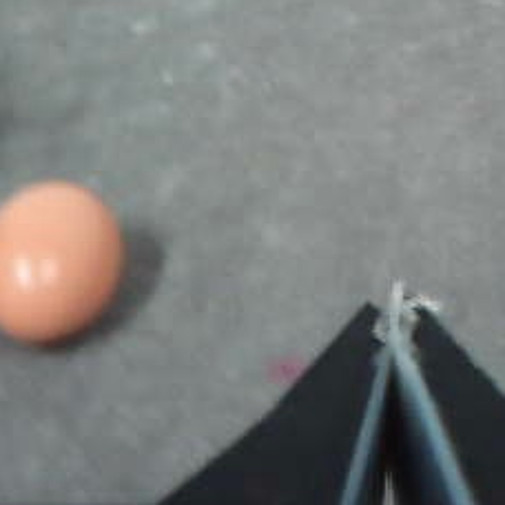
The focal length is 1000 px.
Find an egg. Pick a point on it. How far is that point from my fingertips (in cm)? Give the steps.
Where the fingertips would meet: pixel (402, 324), depth ≈ 13.4 cm
Egg: pixel (49, 260), depth ≈ 30.4 cm
Ahead = object depth − fingertip depth = 30.4 − 13.4 = 17.0 cm
Right of the fingertips ≈ -10.7 cm
Down from the fingertips ≈ 1.3 cm
Distance = √(ahead² + right² + down²) = √(17.0² + (-10.7)² + 1.3²) = 20.1 cm
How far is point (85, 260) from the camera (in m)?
0.31
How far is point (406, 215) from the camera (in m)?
0.35
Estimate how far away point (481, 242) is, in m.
0.33
